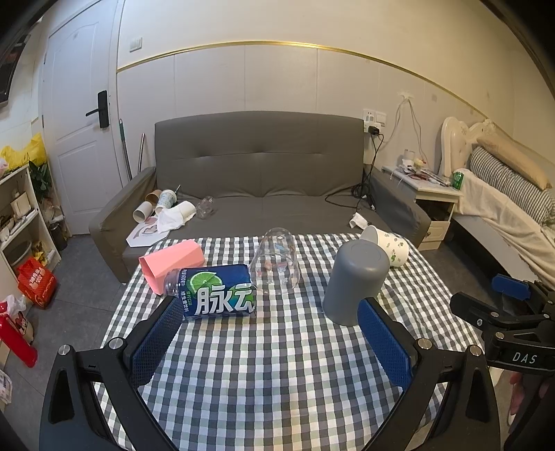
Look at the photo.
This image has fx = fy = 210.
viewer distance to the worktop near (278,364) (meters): 0.22
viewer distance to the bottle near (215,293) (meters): 0.24
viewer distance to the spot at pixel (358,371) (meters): 0.20
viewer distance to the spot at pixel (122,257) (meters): 0.74
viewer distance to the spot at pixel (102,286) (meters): 0.94
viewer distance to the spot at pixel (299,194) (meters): 1.13
